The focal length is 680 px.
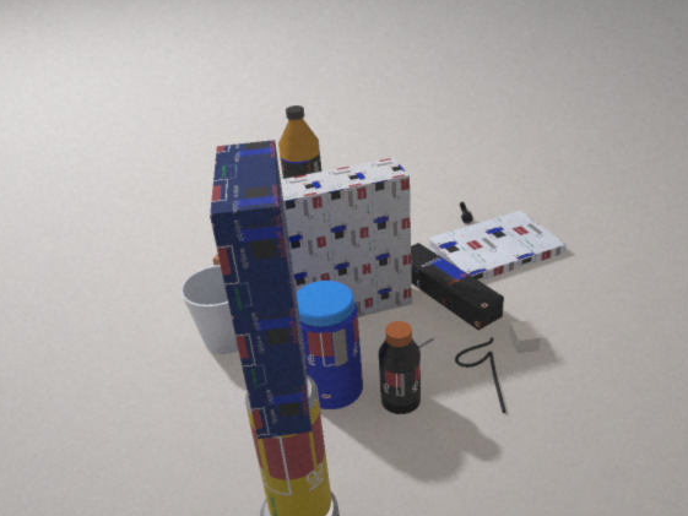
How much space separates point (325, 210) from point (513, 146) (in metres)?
0.666

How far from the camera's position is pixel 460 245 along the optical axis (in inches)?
42.00

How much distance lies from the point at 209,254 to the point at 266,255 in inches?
30.37

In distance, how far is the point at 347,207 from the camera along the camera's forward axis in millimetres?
861

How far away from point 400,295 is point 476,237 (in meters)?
0.199

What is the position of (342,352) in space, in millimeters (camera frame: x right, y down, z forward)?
(-1, 107, 767)

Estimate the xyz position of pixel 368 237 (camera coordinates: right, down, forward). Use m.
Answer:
(0.032, -0.027, 0.894)

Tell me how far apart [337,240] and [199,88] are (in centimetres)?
106.5

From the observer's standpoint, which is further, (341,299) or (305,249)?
(305,249)

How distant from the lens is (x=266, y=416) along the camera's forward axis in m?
0.445

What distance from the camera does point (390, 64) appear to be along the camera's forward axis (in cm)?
185.1

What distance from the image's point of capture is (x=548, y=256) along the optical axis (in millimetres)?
1047

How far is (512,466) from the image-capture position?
0.731 meters

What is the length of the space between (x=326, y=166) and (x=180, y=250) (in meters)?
0.370

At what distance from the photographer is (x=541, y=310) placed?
0.945 meters

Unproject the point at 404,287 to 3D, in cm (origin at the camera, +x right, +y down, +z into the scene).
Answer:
(8.5, 4.2, 95.7)

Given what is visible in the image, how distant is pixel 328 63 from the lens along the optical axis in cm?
189.4

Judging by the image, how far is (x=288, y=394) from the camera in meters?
0.436

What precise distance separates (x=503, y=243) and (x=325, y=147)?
517mm
